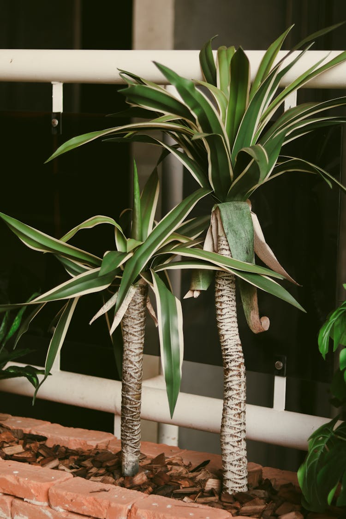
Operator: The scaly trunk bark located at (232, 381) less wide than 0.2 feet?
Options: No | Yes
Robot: Yes
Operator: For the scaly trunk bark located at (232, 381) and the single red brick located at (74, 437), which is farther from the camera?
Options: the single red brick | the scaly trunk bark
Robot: the single red brick
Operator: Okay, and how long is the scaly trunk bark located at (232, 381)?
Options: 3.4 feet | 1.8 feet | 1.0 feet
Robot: 1.8 feet
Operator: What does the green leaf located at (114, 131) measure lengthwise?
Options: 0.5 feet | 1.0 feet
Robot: 1.0 feet
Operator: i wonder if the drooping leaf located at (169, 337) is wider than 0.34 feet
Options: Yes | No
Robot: No
